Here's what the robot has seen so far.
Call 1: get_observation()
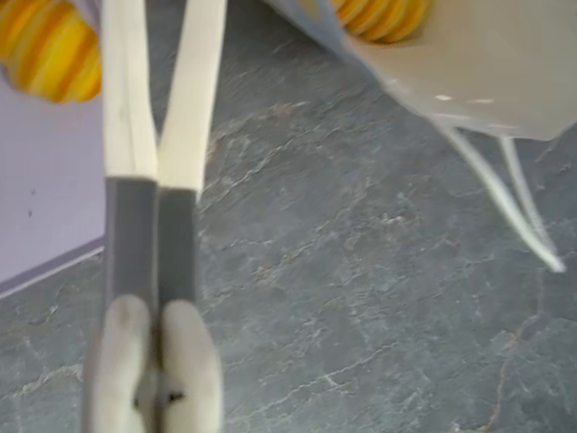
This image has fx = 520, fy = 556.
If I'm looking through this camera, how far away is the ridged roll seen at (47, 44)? around 0.314 m
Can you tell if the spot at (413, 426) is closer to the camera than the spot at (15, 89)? no
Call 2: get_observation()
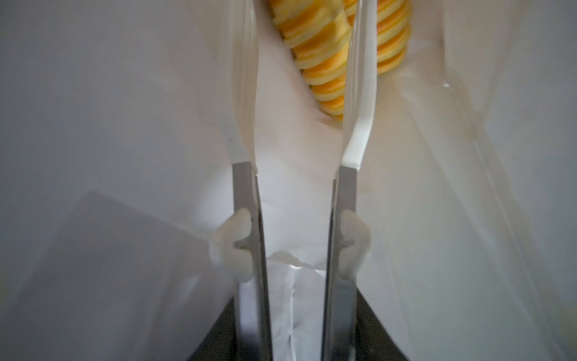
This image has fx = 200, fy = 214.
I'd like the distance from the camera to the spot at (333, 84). around 0.195 m
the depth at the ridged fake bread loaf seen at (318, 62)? around 0.183 m
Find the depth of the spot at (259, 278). around 0.066 m
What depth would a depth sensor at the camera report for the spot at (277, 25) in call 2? around 0.175 m
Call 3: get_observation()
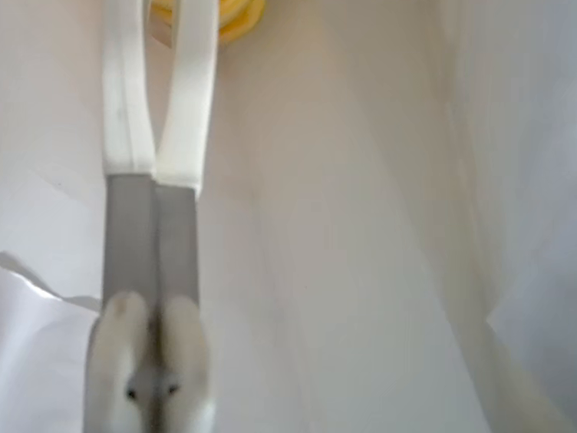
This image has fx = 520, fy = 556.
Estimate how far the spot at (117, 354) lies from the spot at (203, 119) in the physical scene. around 0.040 m
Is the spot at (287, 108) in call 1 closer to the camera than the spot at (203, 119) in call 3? no
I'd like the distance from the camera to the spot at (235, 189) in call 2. around 0.073 m
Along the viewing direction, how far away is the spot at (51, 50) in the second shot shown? around 0.112 m
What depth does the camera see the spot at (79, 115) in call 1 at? around 0.360 m
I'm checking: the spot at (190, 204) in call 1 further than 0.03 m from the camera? yes
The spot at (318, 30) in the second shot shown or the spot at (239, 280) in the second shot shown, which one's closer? the spot at (239, 280) in the second shot shown
